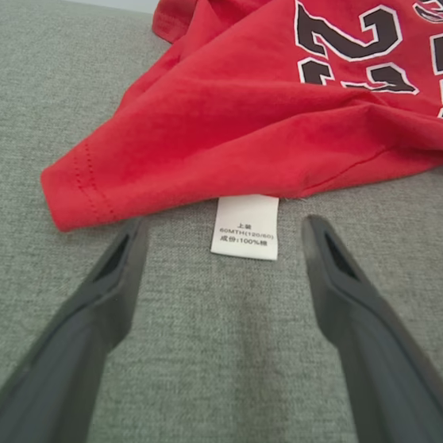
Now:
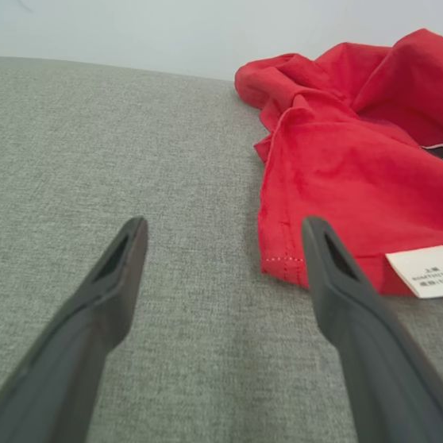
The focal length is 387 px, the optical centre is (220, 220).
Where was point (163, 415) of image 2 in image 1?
[41, 316]
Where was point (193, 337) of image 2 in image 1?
[83, 242]
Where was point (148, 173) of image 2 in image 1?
[56, 91]
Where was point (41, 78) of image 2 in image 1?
out of view
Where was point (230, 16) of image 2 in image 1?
out of view
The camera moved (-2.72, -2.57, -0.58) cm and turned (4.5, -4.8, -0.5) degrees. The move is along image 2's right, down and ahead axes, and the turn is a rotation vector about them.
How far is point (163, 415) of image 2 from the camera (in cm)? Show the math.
Match in image 1: (41, 316)
Lens distortion: small
Corrected for the turn = (41, 316) rotated by (-4.5, 4.8, 0.5) degrees = (75, 344)
Shift in x = 75 - 163 = -88 px
Pixels from centre = 75 - 220 = -145 px
Depth = (focal length · move right - pixels from centre · move ahead) / shift = (387 · (-2.72) - (-145) · (-0.58)) / (-88) = (-1052.64 - 84.1) / (-88) = -1136.74 / (-88) = 12.9 cm
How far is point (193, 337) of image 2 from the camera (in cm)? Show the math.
Match in image 1: (83, 242)
Lens distortion: small
Corrected for the turn = (83, 242) rotated by (-4.5, 4.8, 0.5) degrees = (117, 271)
Shift in x = 117 - 193 = -76 px
Pixels from centre = 117 - 220 = -103 px
Depth = (focal length · move right - pixels from centre · move ahead) / shift = (387 · (-2.72) - (-103) · (-0.58)) / (-76) = (-1052.64 - 59.74) / (-76) = -1112.38 / (-76) = 14.6 cm
